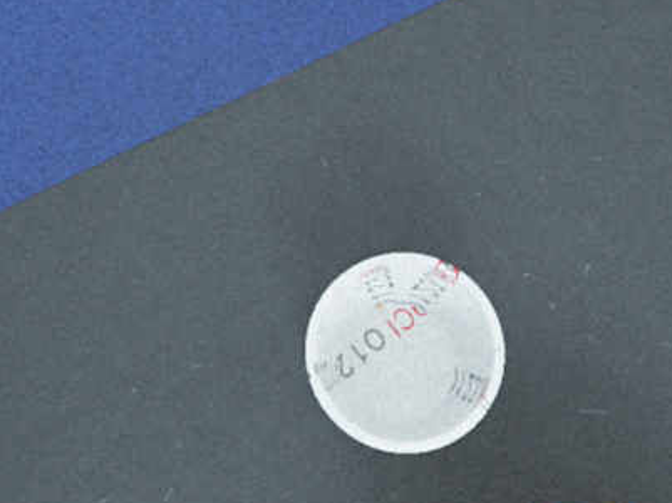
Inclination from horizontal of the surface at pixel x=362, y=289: 81 degrees
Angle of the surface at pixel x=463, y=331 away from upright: 14 degrees
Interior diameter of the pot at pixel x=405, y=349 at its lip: 0.099 metres
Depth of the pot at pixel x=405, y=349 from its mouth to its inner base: 0.069 metres
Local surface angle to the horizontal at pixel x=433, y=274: 85 degrees
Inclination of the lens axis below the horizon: 77 degrees
